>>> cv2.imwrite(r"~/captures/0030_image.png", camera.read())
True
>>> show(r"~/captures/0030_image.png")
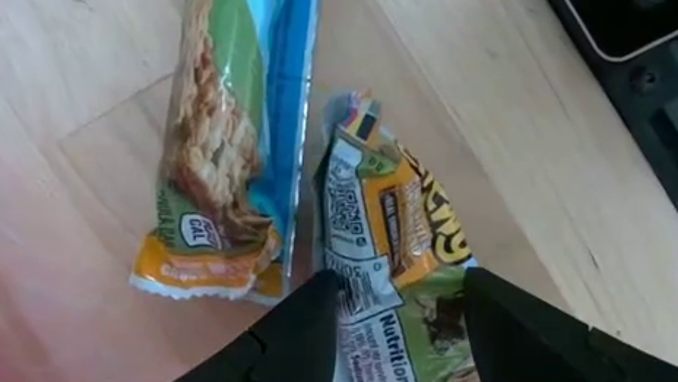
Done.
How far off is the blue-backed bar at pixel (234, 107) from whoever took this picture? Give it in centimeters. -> 9.7
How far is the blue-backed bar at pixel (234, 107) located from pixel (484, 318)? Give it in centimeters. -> 6.5
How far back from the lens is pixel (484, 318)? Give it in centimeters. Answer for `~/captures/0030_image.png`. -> 9.2
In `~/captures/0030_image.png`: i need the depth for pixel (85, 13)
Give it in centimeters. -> 12.4
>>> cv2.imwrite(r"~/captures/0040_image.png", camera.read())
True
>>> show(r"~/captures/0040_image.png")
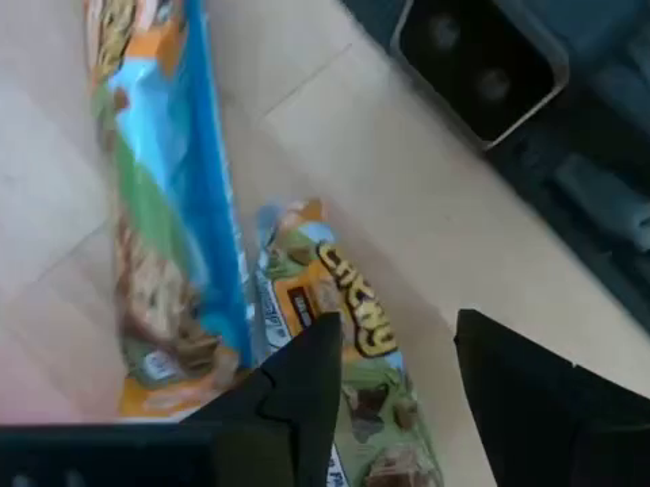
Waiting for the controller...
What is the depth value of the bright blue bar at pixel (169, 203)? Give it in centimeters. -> 10.9
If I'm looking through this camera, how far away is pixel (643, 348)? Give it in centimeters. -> 13.7
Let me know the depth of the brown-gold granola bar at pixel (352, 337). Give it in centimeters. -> 11.5
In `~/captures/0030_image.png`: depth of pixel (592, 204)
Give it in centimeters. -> 13.8
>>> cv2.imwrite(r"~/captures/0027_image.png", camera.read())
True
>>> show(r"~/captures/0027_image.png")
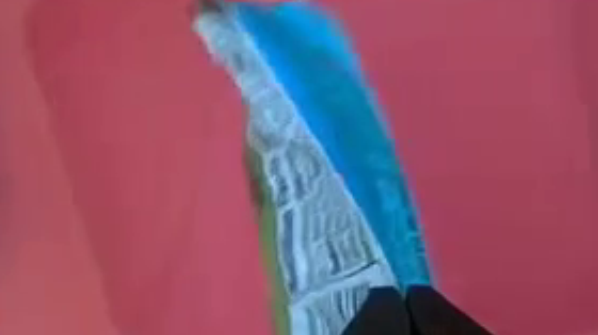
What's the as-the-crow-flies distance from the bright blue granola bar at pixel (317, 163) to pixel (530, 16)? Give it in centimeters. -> 12.8
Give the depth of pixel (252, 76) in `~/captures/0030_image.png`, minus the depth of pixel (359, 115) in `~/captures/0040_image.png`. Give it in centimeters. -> -4.4
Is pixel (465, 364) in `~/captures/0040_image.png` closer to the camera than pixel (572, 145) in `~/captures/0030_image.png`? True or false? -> true
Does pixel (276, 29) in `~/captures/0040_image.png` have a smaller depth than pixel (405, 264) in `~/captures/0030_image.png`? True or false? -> false
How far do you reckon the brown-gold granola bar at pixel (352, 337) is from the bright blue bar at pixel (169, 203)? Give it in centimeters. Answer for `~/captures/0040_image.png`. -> 5.7
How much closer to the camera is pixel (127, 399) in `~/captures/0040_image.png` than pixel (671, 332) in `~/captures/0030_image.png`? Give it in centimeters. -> 2.7
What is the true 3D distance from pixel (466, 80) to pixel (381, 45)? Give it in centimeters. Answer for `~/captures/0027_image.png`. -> 3.1
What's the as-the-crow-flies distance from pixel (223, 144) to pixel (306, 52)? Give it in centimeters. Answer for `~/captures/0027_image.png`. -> 10.9
